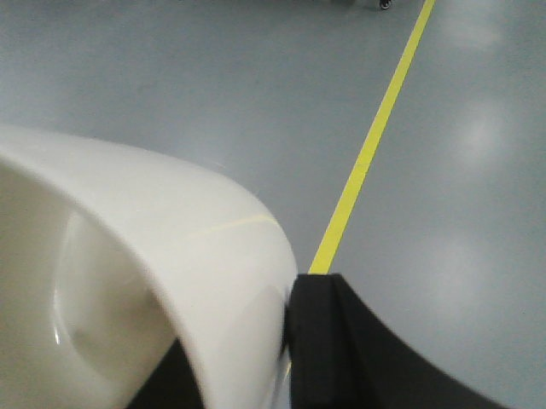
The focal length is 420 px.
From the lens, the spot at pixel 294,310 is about 10.5 cm away.
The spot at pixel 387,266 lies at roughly 131.4 cm from the camera.
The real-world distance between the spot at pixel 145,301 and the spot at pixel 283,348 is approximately 7.4 cm.
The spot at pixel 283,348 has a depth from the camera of 11.1 cm.
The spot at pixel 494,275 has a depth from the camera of 128.6 cm.
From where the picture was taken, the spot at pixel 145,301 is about 16.3 cm away.
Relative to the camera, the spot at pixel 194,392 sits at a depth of 7.8 cm.
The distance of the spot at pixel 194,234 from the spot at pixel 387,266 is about 129.0 cm.
